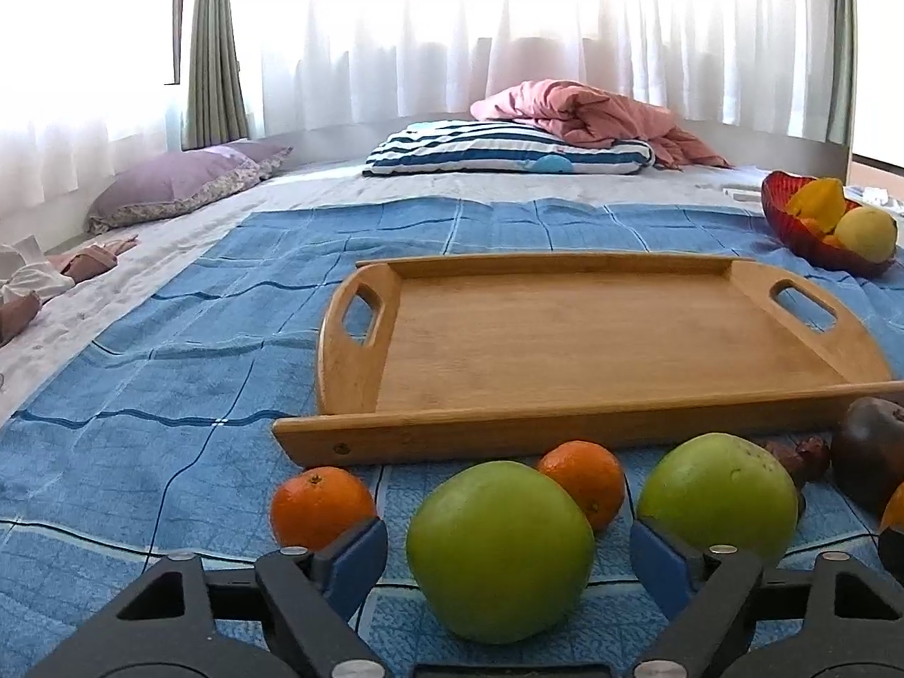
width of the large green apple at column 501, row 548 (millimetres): 53
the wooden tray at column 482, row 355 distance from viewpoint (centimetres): 32
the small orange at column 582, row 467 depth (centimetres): 19
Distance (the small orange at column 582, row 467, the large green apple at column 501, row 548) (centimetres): 6
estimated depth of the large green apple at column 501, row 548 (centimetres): 14
